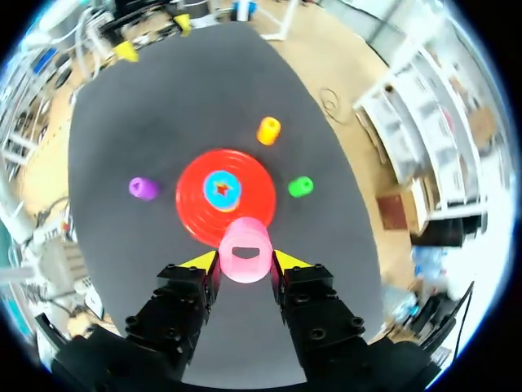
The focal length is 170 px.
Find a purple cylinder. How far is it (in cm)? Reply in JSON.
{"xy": [142, 188], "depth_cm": 24.0}
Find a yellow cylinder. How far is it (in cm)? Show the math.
Position in the image: (269, 130)
Endpoints: (258, 128), (278, 134)
Apparent size = sqrt((278 - 258)^2 + (134 - 128)^2) = 21 px
Actual size ≈ 3.6 cm
Distance from the camera = focal length * actual size / apparent size = 170 * 3.6 / 21 = 29.1 cm
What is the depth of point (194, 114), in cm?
31.9
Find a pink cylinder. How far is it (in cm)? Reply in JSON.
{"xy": [236, 267], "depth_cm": 10.3}
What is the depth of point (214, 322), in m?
0.269
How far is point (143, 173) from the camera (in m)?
0.294
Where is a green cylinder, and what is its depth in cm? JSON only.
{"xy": [302, 185], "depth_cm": 27.1}
